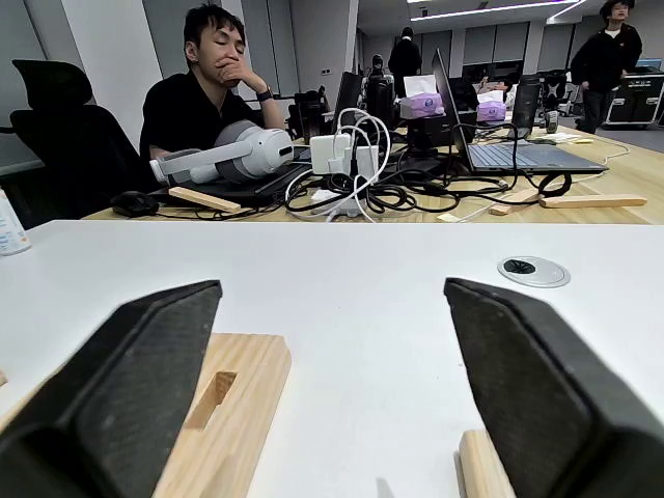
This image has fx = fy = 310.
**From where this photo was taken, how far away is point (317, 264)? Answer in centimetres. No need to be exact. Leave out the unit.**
33

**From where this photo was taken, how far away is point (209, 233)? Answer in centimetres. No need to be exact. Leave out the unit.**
44

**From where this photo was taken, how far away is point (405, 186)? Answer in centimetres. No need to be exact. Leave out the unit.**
60

